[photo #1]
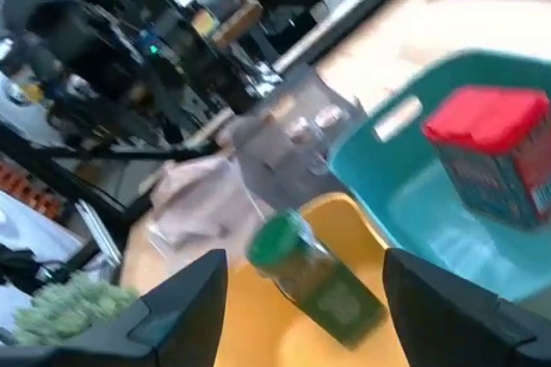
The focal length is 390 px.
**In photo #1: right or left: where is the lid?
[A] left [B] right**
B

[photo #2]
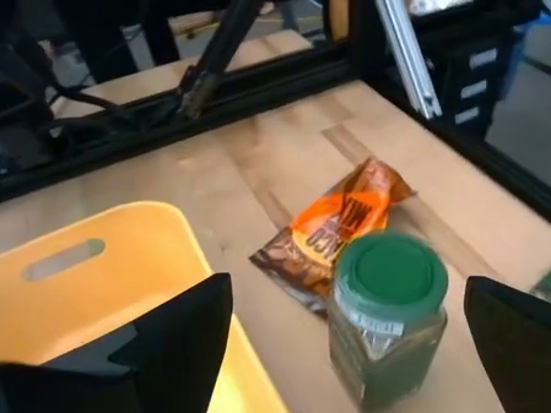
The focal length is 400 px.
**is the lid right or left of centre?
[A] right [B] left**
A

